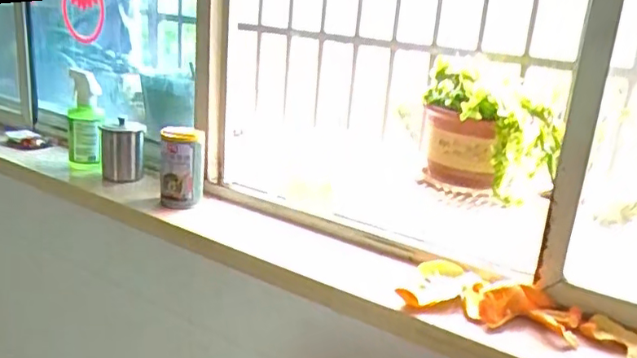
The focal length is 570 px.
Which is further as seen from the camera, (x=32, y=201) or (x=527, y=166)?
(x=527, y=166)

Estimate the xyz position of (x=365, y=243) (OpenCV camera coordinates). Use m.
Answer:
(0.066, 0.091, 0.806)

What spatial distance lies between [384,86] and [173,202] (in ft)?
4.175

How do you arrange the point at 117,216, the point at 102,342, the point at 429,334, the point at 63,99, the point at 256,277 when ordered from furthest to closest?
the point at 63,99 → the point at 102,342 → the point at 117,216 → the point at 256,277 → the point at 429,334

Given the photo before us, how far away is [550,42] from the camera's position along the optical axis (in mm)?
1439

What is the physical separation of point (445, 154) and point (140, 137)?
2.306 ft

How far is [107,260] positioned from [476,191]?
2.642 ft

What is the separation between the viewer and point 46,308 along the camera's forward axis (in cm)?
119.2

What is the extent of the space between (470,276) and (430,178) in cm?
65.2

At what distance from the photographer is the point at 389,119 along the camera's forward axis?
1.941 m

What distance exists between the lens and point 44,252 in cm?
109.6

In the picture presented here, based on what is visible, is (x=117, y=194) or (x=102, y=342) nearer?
(x=117, y=194)

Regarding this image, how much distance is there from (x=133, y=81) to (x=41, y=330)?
0.609m

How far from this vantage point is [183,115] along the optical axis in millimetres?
1102

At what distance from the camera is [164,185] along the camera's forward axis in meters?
0.896

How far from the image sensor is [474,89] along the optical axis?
1.274 m

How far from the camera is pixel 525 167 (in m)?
1.388

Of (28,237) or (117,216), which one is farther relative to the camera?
(28,237)

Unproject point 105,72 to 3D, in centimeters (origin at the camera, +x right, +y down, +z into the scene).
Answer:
(-56.7, -28.3, 152.7)

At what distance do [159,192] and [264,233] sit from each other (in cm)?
17.4

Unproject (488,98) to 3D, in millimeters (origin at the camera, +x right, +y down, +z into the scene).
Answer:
(366, -175, 1238)

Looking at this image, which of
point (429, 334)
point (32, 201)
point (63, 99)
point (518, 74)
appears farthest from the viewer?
point (518, 74)

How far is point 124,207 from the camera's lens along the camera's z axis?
2.857 ft
